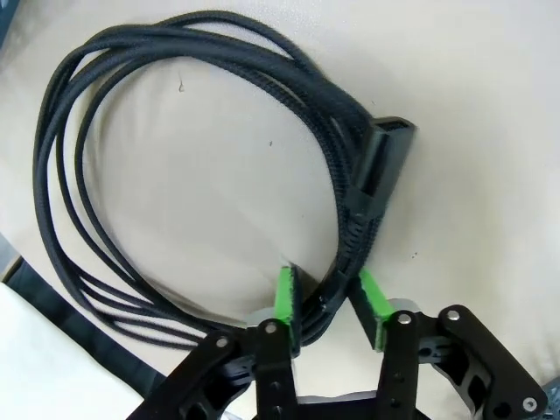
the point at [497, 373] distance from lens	2.8 inches
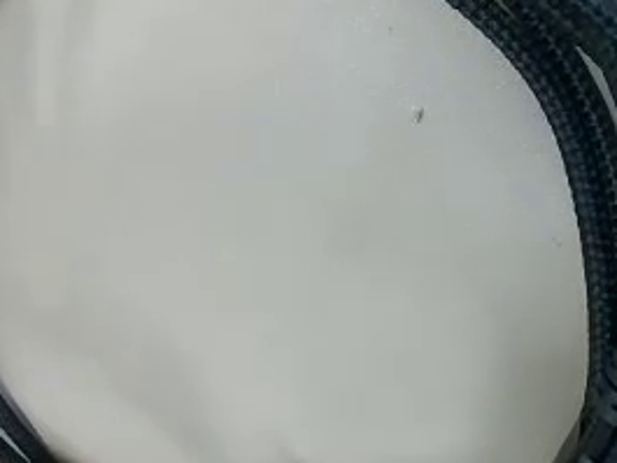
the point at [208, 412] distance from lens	6.3 inches
